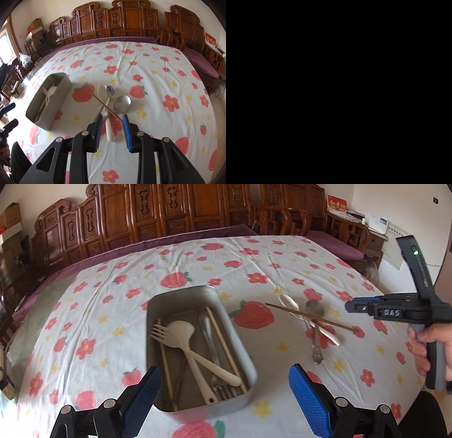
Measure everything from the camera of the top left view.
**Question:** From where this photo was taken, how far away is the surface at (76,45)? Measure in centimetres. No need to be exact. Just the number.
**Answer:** 102

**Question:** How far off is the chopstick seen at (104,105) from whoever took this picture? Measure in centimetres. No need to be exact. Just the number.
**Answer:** 23

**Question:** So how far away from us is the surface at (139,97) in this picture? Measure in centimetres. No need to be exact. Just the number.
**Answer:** 24

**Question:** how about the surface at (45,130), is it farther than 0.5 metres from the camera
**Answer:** No.

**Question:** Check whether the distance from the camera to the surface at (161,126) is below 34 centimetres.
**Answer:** Yes.

